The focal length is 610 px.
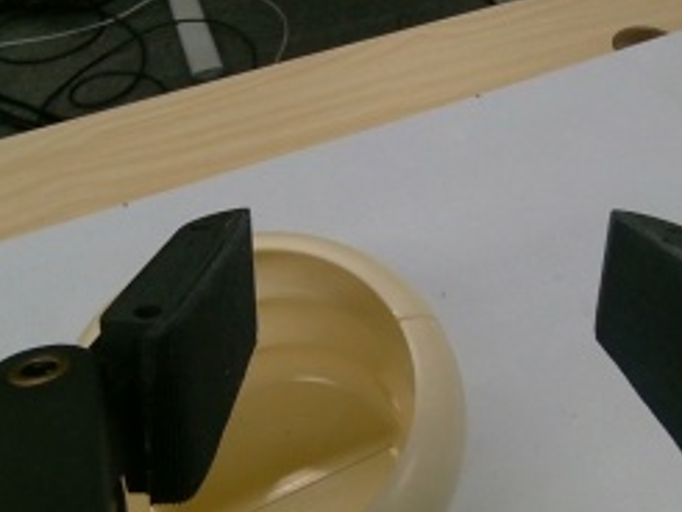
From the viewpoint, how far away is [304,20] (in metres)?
1.51

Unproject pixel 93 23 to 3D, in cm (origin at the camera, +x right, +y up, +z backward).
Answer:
(-62.2, 58.9, -156.9)

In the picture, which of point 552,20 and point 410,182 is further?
point 552,20

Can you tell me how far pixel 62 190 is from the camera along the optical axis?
13.70 inches

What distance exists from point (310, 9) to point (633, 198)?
1.40 meters

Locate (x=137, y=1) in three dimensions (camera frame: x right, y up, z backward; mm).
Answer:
(-529, 669, -1618)

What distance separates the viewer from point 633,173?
301 mm

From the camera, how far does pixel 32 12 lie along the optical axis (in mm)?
1605

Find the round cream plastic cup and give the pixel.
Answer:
(357,385)

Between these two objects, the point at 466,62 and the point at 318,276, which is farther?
the point at 466,62

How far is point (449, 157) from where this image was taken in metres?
0.32

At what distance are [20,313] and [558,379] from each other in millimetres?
233

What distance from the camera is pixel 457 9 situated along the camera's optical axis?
4.942 feet

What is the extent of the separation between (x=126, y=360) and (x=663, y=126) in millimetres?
330

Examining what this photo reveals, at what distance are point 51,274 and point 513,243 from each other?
215 millimetres

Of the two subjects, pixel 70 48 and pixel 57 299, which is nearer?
pixel 57 299

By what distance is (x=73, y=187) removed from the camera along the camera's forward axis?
1.143 ft

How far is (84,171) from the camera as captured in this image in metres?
0.35
